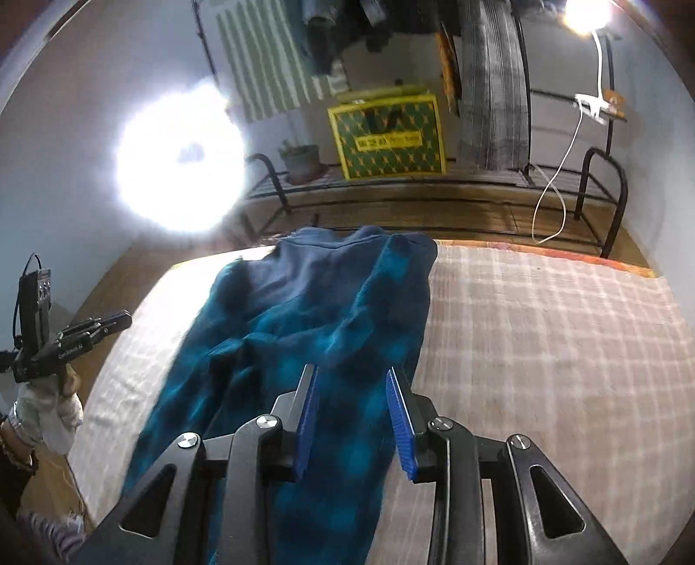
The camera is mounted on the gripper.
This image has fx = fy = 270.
how far is it pixel [302, 94] to pixel [332, 170]
Answer in mm. 341 millimeters
What is the depth value of pixel [272, 393]? Answer in mm. 236 millimeters
What is the distance between the camera and pixel [302, 94]? Answer in mm. 708 millimeters
How far is pixel [272, 393] from pixel [162, 344]? Answer in mm. 334 millimeters
Who is nearer to the camera, pixel [162, 344] or pixel [332, 170]? pixel [162, 344]
